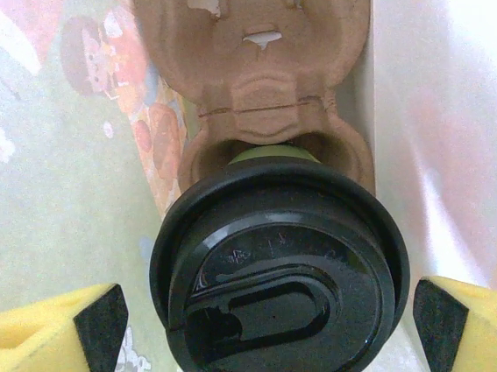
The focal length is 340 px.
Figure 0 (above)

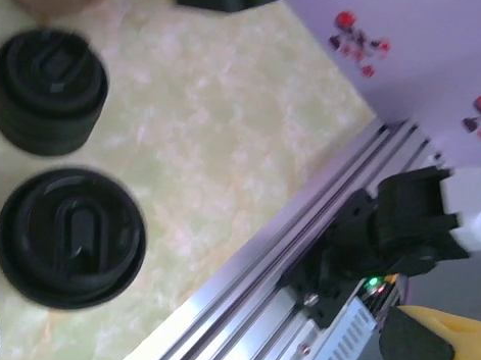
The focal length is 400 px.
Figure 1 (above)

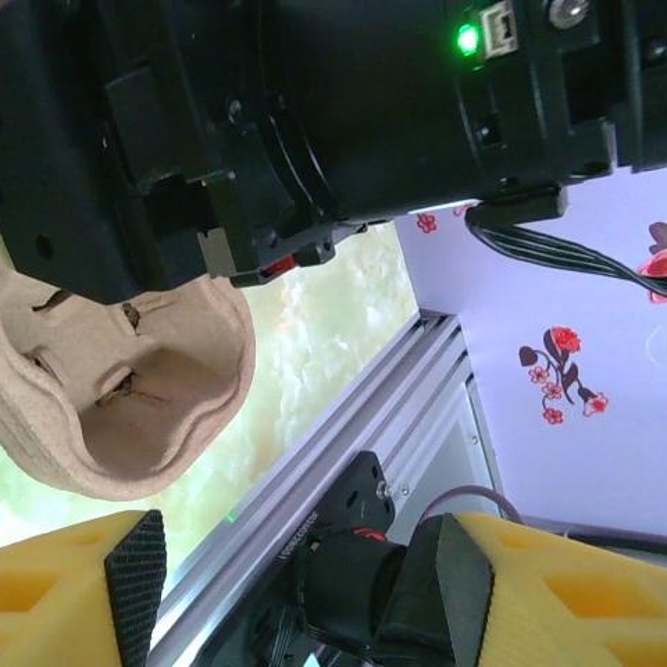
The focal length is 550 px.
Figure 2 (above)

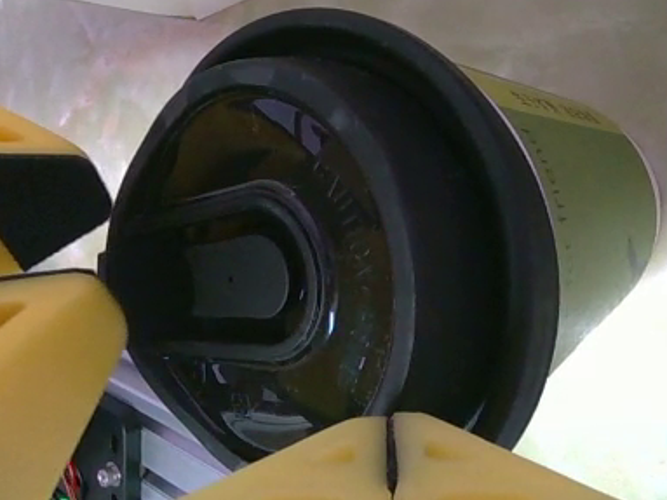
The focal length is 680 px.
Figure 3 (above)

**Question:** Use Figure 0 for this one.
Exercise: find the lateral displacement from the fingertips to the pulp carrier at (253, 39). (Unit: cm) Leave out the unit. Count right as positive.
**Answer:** -0.7

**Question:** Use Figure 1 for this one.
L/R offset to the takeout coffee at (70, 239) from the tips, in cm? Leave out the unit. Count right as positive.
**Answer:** -6.6

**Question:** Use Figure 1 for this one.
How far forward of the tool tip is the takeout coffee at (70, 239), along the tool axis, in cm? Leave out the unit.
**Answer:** 10.8

